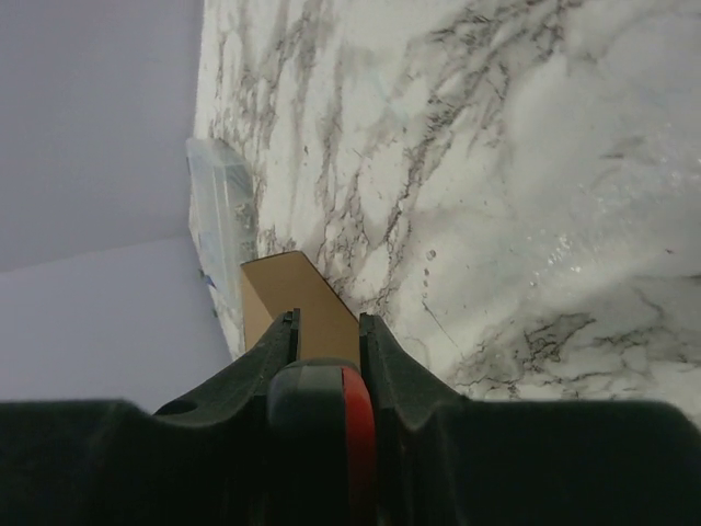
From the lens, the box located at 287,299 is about 368 millimeters away.
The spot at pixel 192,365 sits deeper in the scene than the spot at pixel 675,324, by 777 millimeters.
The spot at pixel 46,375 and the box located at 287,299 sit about 736 millimeters from each other.
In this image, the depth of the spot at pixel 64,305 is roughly 887 millimeters.
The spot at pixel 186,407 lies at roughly 71 millimeters from the camera.
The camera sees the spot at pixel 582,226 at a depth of 169 millimeters.
